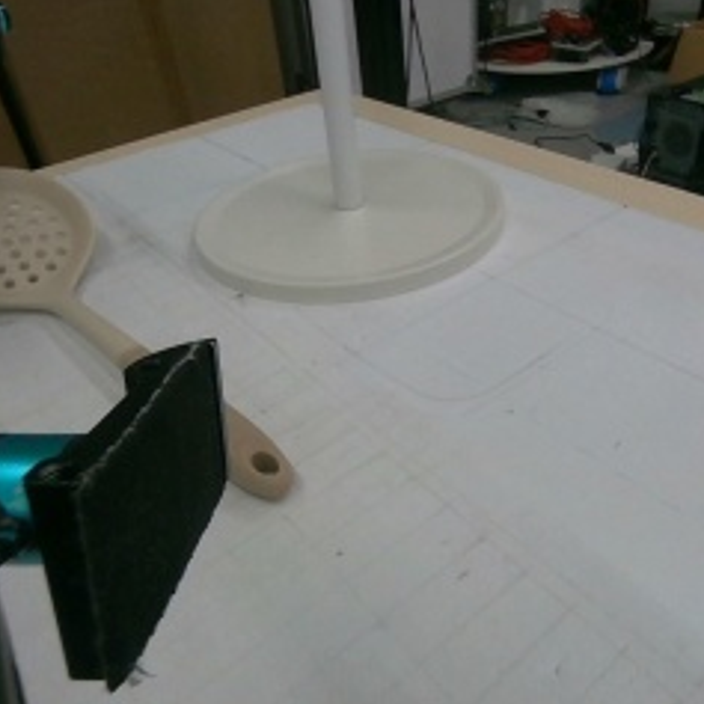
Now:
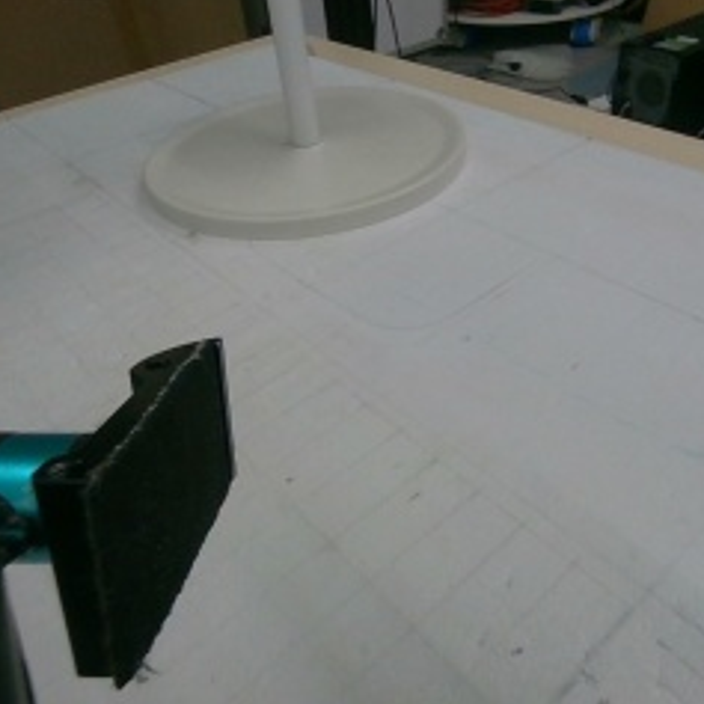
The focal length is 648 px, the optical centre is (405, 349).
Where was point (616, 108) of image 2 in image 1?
[643, 157]
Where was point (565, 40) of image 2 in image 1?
[592, 88]
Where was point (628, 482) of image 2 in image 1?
[674, 568]
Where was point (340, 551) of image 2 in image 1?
[390, 629]
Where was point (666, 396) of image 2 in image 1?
out of view
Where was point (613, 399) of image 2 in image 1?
[657, 479]
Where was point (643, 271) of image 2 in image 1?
[682, 346]
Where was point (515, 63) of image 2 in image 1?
[542, 111]
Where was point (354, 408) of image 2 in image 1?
[401, 480]
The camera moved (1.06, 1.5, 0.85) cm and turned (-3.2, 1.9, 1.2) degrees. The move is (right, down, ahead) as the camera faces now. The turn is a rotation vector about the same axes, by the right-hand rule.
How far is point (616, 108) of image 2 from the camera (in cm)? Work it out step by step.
In image 1: (643, 157)
Lens distortion: small
Corrected for the turn = (643, 157) rotated by (3.2, -1.9, -1.2) degrees = (619, 115)
Disparity in y = 115 - 108 = 7 px, too small to triangulate
Estimated depth ≈ 158.6 cm
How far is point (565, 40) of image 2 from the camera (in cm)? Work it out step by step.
In image 1: (592, 88)
Lens distortion: small
Corrected for the turn = (592, 88) rotated by (3.2, -1.9, -1.2) degrees = (567, 44)
Disparity in y = 44 - 40 = 4 px, too small to triangulate
Estimated depth ≈ 253.5 cm
